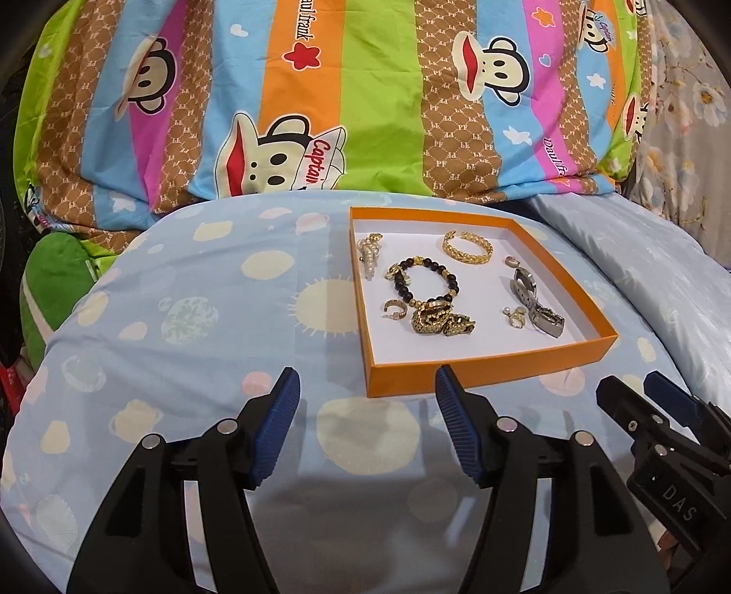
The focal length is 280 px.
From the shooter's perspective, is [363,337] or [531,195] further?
[531,195]

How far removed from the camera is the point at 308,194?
14.92 inches

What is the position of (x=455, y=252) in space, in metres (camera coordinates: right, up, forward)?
(0.093, 0.046, 0.280)

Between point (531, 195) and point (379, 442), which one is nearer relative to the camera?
point (379, 442)

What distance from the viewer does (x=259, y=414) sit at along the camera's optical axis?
3.24 inches

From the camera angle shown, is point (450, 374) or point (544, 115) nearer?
point (450, 374)

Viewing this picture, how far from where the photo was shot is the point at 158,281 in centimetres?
22.2

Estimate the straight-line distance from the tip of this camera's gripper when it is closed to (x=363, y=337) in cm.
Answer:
3.7

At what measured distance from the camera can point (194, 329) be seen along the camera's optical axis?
18.4 cm

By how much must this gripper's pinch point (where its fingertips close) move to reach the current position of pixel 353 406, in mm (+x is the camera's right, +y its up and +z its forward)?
(-6, -27, 20)

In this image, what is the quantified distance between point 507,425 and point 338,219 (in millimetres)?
298

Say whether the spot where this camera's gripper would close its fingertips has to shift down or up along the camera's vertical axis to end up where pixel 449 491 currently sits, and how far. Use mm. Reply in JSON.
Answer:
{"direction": "down", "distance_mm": 63}

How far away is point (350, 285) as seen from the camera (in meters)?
0.236

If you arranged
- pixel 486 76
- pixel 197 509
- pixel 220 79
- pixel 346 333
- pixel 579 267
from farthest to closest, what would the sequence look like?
pixel 486 76, pixel 220 79, pixel 579 267, pixel 346 333, pixel 197 509

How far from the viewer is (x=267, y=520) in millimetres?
96

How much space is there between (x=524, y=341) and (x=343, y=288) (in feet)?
0.507

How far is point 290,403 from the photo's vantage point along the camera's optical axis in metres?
0.103

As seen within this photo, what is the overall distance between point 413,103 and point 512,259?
329mm

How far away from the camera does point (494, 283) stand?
254 mm

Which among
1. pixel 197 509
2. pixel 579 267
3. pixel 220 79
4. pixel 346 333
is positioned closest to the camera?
pixel 197 509

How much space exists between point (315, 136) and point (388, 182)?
0.142 m

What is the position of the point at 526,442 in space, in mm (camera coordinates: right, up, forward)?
(47, -42, 65)

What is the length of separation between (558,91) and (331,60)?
544 millimetres

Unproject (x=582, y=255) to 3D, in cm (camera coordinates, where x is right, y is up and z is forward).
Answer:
(33.3, 6.4, 33.4)

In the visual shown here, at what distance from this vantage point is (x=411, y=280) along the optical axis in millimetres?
247

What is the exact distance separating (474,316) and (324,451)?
6.07 inches

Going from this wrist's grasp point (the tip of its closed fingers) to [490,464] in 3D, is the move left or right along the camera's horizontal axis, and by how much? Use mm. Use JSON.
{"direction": "right", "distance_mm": 35}
